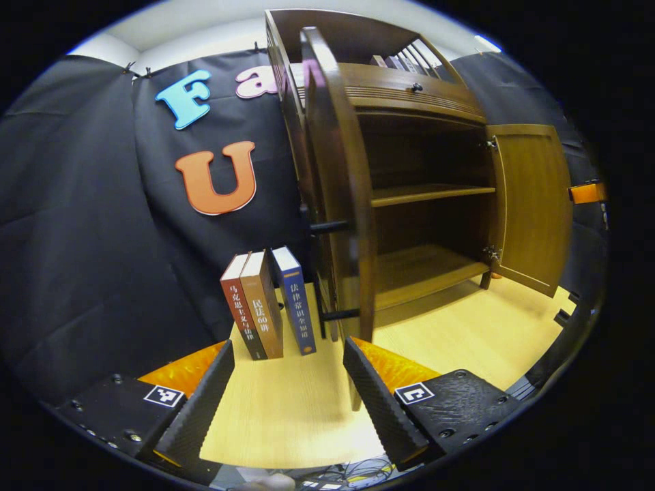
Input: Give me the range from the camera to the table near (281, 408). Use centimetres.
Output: 30.7 cm
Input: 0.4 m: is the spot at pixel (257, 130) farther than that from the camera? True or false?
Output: true
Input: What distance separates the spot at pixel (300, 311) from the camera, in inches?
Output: 17.2 in
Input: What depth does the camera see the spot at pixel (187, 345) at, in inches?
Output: 26.2 in
